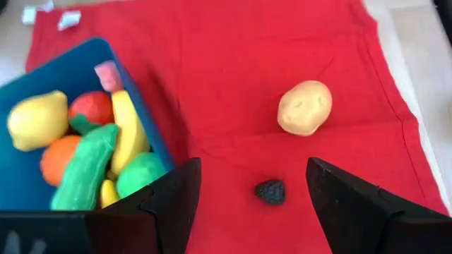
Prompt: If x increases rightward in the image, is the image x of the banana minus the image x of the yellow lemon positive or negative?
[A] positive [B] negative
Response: [A]

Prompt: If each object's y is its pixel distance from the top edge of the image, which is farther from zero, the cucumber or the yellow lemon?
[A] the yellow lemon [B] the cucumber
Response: [B]

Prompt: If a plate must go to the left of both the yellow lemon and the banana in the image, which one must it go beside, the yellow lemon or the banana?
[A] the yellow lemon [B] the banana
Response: [A]

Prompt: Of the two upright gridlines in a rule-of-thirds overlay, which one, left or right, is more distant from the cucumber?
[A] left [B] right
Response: [B]

